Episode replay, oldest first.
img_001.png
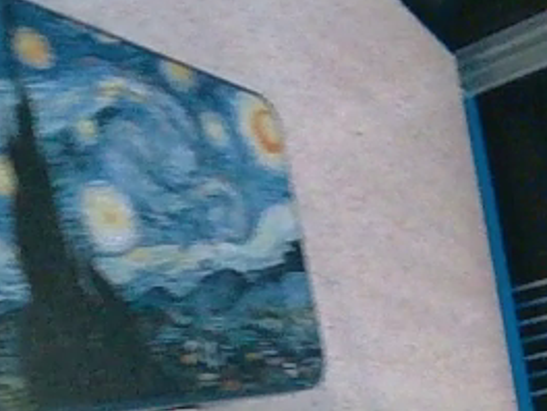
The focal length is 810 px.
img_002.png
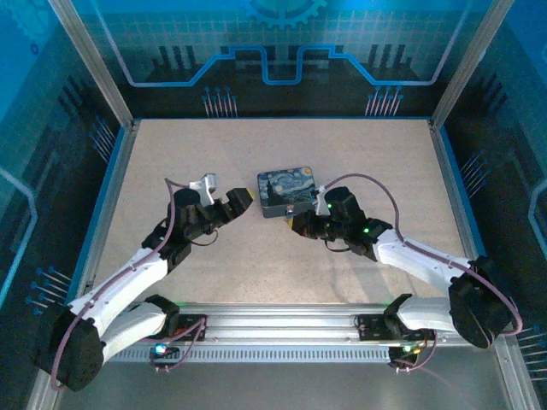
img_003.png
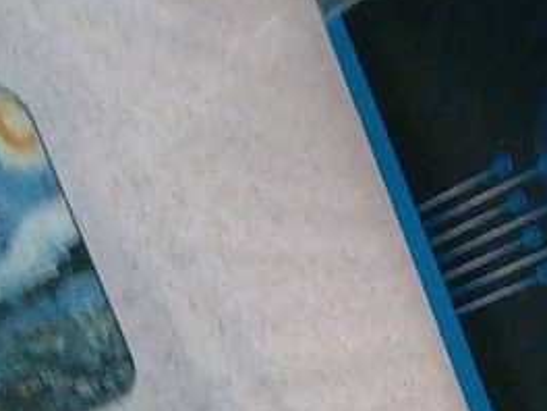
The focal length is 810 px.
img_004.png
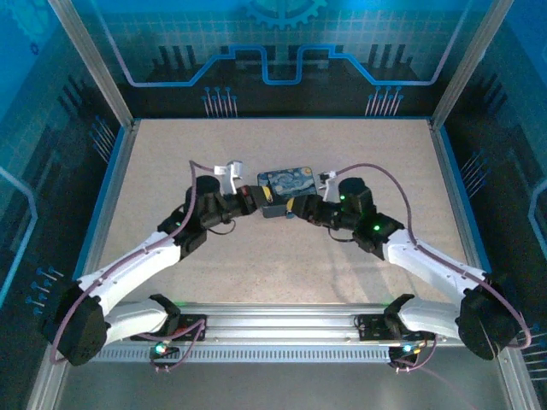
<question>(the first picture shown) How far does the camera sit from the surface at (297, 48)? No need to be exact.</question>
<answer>About 576 mm</answer>
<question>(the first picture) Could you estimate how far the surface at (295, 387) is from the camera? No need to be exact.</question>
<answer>About 312 mm</answer>
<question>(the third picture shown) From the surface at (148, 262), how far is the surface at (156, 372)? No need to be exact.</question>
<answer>About 66 mm</answer>
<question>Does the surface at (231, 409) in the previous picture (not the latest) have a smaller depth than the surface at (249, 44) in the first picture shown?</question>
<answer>Yes</answer>
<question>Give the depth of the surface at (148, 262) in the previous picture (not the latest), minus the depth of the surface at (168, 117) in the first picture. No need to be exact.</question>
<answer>155 mm</answer>
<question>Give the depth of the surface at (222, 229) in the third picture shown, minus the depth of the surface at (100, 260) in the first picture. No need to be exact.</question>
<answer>278 mm</answer>
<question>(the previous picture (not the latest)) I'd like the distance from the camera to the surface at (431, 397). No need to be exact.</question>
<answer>About 643 mm</answer>
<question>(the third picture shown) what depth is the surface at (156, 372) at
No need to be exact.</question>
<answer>About 420 mm</answer>
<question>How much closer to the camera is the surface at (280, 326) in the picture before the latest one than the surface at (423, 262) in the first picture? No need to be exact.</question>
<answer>116 mm</answer>
